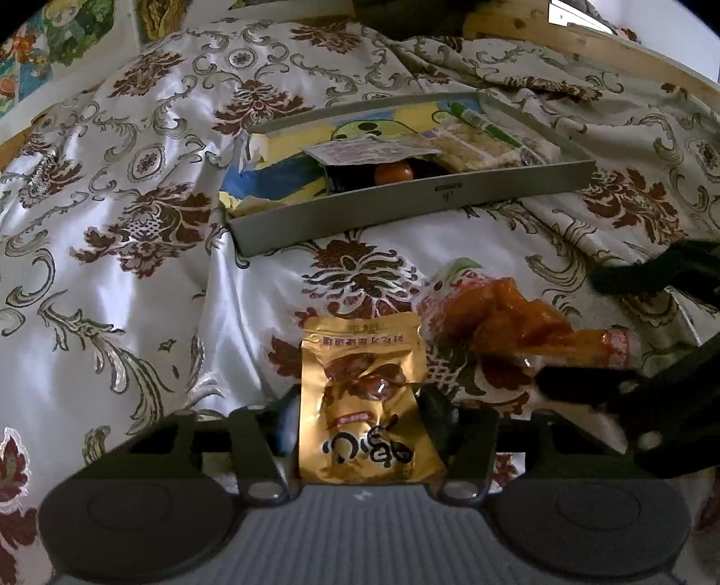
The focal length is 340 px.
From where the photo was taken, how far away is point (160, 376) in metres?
0.163

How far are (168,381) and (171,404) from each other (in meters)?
0.014

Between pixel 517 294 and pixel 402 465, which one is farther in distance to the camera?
pixel 517 294

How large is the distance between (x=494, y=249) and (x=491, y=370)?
0.109m

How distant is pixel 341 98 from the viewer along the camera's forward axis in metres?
0.473

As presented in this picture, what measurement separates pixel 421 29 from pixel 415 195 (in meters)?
0.721

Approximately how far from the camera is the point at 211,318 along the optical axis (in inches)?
6.28

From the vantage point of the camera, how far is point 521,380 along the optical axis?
0.545ft

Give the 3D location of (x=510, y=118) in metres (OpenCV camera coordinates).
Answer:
(0.197, -0.261, 0.362)

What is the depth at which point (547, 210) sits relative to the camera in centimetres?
24.8

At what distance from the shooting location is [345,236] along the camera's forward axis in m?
0.253

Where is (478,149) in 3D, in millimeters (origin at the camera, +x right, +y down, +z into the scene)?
(105, -149, 267)

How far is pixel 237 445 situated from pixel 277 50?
710 millimetres

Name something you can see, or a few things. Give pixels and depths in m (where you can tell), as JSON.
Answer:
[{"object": "grey tray", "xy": [405, 202], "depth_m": 0.246}, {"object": "orange snack packet", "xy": [503, 324], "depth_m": 0.165}, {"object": "gold snack pouch", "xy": [367, 396], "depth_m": 0.141}, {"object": "flowered bedspread", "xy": [112, 216], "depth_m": 0.287}, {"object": "wooden bed rail", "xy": [607, 49]}]

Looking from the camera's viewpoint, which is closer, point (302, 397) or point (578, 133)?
point (302, 397)

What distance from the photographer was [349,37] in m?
0.555

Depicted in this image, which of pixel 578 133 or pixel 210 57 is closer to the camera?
pixel 578 133

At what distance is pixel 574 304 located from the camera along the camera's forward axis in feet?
0.667
